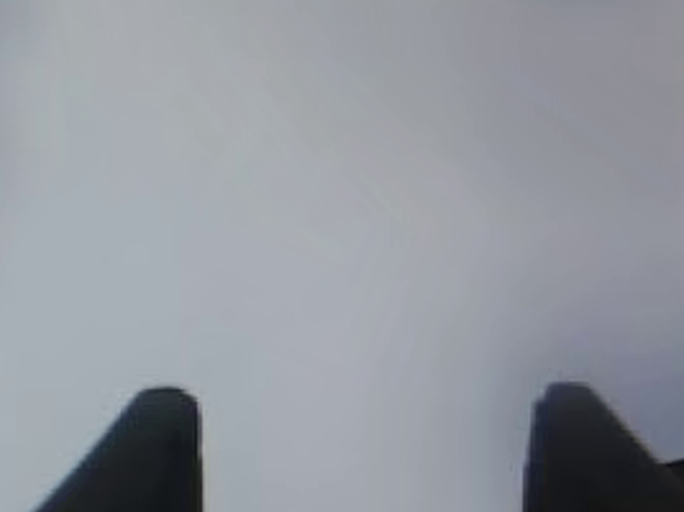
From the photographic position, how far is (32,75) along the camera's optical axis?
0.862ft

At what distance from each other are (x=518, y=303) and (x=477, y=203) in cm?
2.6

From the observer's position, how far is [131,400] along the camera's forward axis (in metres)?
0.278

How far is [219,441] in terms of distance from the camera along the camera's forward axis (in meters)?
0.284

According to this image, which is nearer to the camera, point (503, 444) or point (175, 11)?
point (175, 11)

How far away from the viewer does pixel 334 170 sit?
279mm

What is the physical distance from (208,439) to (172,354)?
0.021 m

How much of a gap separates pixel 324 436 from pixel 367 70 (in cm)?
8.3

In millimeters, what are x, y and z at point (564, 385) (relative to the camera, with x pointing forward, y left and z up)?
(299, -52, -30)

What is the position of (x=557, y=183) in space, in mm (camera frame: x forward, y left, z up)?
(290, -50, 17)

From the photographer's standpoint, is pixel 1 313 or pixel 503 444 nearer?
pixel 1 313

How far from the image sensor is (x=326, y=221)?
0.281 m

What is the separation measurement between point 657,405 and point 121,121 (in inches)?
5.61

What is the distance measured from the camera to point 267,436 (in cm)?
28.6

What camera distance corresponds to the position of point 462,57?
281 millimetres

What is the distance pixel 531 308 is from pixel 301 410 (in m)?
0.058

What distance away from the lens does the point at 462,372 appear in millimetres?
293

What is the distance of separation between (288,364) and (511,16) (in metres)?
0.093

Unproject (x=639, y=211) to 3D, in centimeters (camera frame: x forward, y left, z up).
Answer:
(29.6, -7.0, 1.1)

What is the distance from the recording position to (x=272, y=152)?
0.904 ft
